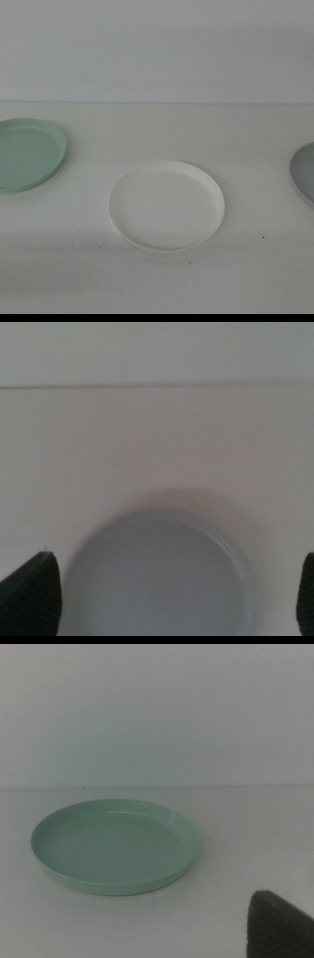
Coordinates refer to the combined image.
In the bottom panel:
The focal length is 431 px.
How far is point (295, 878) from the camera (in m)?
0.427
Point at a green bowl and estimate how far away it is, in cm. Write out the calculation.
Position in the image: (114, 845)
Edge pixels: (32, 847), (199, 847)
Apparent size = 199 - 32 = 167 px
Actual size ≈ 18.0 cm
Distance from the camera = focal length · actual size / apparent size = 431 · 18.0 / 167 = 46.5 cm
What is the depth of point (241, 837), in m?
0.502
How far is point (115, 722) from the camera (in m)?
0.591
